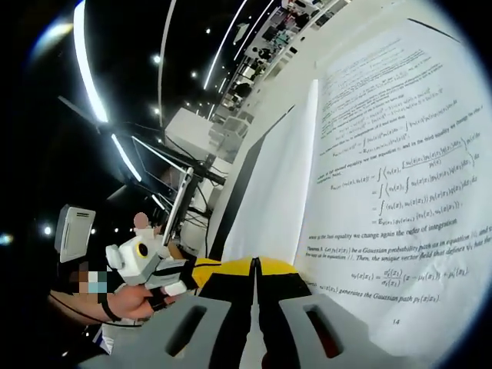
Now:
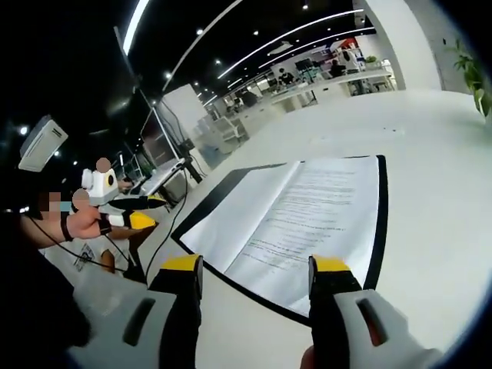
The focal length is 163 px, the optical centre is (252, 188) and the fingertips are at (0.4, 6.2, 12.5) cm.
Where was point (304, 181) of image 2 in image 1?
[340, 87]
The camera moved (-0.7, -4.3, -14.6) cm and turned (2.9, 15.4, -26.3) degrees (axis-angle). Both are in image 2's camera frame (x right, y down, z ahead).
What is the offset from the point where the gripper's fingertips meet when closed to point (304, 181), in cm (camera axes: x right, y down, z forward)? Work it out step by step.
Same point in image 1: (340, 87)
Lens distortion: too large to triangulate
Depth ~ 30.9 cm
Right of the camera ~ 10.2 cm
Down from the camera ~ -1.4 cm
Offset = (right, down, depth) - fingertips = (10.2, -1.4, 30.9) - (0.4, 6.2, 12.5) = (9.8, -7.6, 18.4) cm
Between the fingers? no
